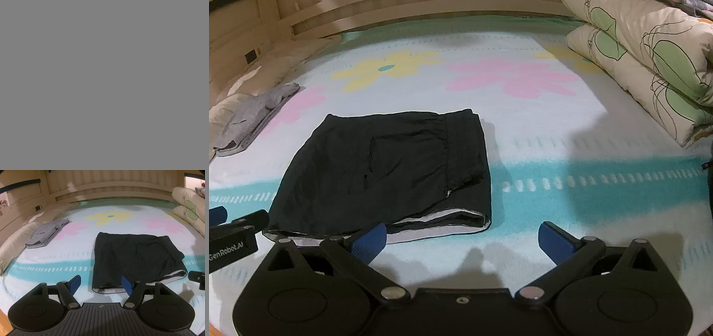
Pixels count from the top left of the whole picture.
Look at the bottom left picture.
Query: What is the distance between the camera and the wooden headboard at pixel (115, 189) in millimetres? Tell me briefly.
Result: Roughly 983 mm.
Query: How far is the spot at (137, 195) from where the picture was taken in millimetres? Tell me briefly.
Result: The depth is 982 mm.
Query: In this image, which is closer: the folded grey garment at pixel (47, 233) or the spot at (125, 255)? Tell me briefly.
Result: The spot at (125, 255) sits closer.
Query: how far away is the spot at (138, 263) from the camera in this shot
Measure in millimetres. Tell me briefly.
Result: Maybe 259 mm.
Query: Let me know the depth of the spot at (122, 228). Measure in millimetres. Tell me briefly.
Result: I'd estimate 480 mm.
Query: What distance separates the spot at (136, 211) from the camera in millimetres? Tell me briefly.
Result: Roughly 681 mm.
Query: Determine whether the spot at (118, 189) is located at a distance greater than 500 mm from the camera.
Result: yep
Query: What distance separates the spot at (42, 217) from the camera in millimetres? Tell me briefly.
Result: 699 mm, roughly.
